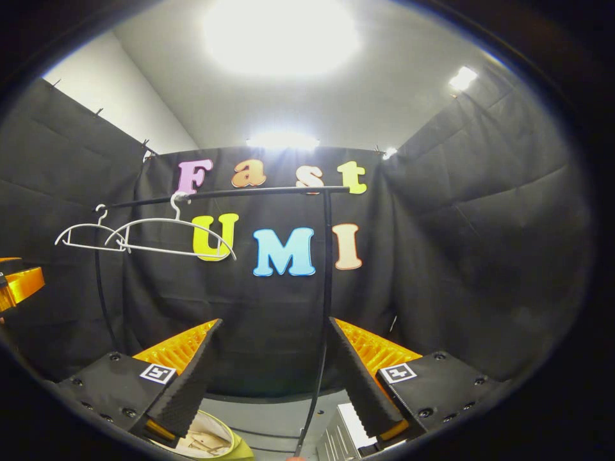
Q1. Tell me the distance from the viewpoint to the rail at (239,192).
A1. about 48.1 cm

Q2. Pixel (188,272) is how far from the camera?
A2. about 99.4 cm

Q3. I need to know: is pixel (289,291) over 50 cm from the camera?
A3. yes

